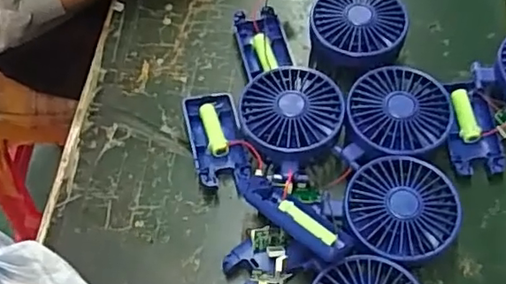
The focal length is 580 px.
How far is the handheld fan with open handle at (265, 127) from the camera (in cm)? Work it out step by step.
Opposite edges: (190, 144), (345, 103)
Physical size ≈ 13.9 cm
Apparent size = √((345 - 190)² + (144 - 103)²) = 160 px
Depth = focal length × physical size / apparent size = 580 × 13.9 / 160 = 50.4 cm
